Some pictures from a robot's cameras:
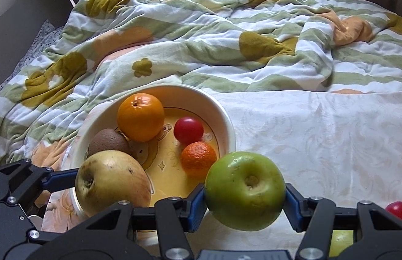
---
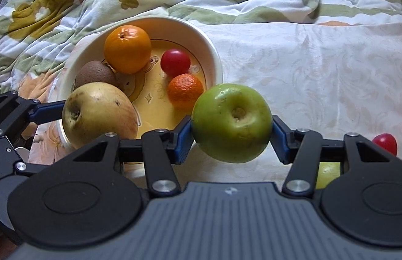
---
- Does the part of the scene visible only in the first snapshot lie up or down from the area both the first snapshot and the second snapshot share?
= up
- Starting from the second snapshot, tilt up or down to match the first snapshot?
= up
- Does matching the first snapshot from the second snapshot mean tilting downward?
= no
